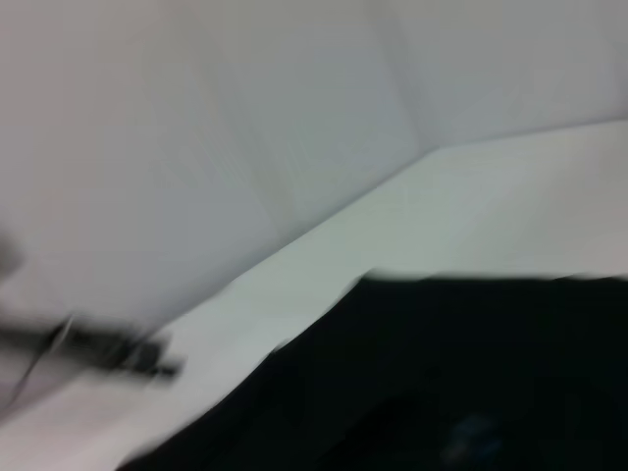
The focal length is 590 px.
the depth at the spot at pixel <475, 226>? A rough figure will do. 76 cm
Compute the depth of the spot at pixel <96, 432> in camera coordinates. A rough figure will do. 59 cm
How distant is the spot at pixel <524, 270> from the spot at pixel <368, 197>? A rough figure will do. 48 cm
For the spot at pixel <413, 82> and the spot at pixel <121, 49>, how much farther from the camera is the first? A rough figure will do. 32 cm
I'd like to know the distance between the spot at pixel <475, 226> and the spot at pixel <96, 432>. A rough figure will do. 49 cm
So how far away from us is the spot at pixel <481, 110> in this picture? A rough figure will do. 115 cm
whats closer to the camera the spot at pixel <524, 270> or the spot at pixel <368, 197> The spot at pixel <524, 270>
